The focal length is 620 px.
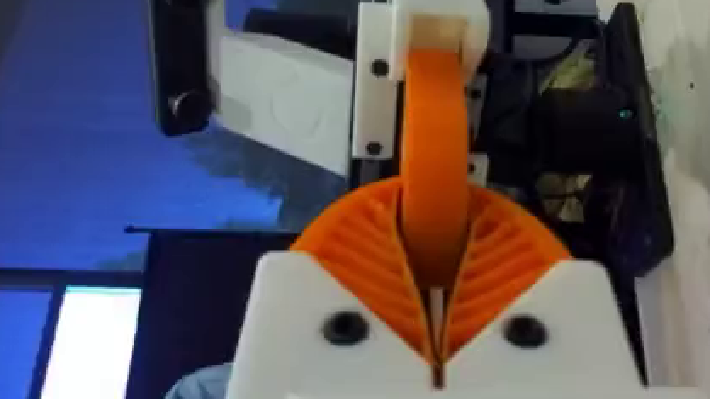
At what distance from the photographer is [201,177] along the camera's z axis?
2.53m

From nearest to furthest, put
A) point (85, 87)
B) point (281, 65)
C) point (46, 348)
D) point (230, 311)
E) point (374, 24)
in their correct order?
point (374, 24)
point (281, 65)
point (230, 311)
point (46, 348)
point (85, 87)

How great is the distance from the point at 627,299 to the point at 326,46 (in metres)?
0.28

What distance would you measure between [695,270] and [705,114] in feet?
0.30

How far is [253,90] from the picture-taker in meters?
0.33

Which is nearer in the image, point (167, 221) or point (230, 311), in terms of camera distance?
point (230, 311)

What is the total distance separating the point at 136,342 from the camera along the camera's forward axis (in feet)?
6.71

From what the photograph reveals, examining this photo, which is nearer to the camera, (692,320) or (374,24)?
(374,24)

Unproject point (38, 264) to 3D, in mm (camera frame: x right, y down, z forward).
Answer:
(-1187, 238, 2506)

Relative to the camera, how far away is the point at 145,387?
1999mm

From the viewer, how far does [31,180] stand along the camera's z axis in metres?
2.58

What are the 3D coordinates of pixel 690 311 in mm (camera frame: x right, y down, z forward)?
(195, 66, 349)

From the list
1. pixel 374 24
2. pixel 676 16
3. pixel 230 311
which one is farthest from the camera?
pixel 230 311

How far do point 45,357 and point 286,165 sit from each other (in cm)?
109.2

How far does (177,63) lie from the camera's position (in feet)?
1.10

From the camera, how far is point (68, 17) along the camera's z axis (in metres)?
2.71

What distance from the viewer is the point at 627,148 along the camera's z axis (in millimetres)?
408

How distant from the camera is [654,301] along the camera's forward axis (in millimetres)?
400

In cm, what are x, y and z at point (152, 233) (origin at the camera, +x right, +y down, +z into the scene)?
(-67.1, 11.0, 217.1)

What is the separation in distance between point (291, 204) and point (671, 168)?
2.14 metres

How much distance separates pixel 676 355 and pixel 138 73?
2.60 m

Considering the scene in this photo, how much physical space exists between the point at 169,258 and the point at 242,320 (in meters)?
0.33

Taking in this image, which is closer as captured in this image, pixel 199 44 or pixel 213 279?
pixel 199 44
